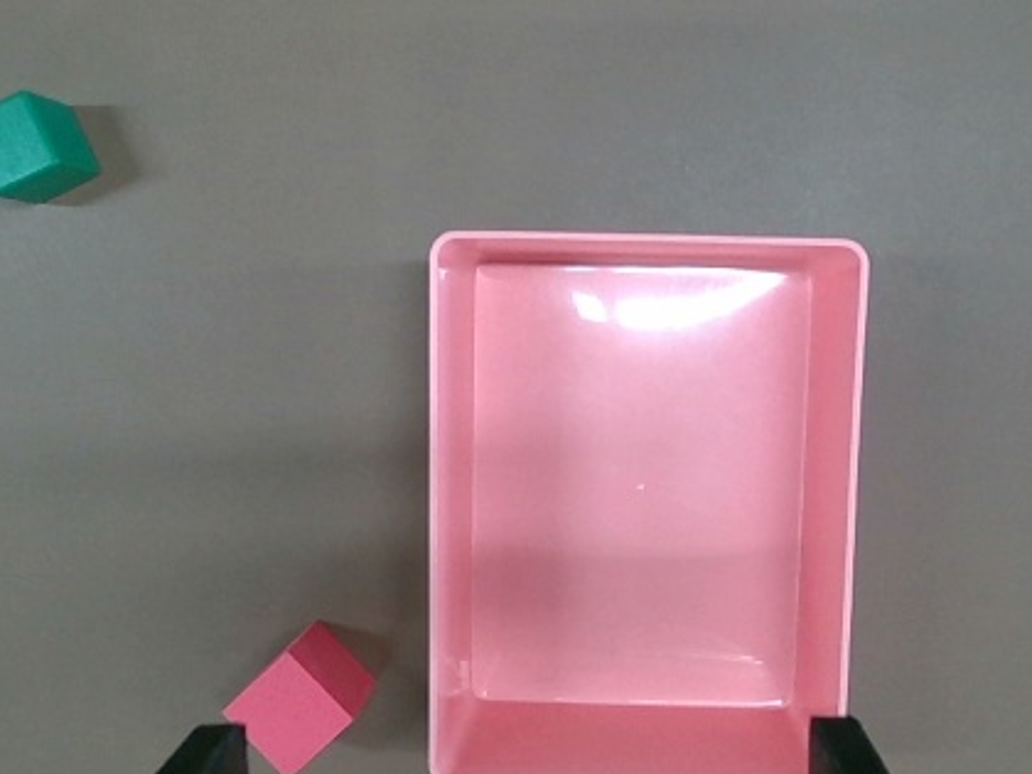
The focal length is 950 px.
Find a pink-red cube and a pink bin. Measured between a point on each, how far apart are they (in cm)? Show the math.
Pink-red cube: at (310, 691), depth ≈ 58.9 cm
Pink bin: at (645, 396), depth ≈ 62.5 cm
Difference in the image plane ≈ 27.8 cm
Depth difference = 62.5 − 58.9 = 3.6 cm
Distance = √(difference in the image plane² + depth difference²) = √(27.8² + 3.6²) = 28.0 cm
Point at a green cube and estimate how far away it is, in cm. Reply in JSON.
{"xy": [28, 141], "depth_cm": 56.8}
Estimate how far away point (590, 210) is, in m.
0.614
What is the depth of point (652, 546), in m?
0.636
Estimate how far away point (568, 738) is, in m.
0.603
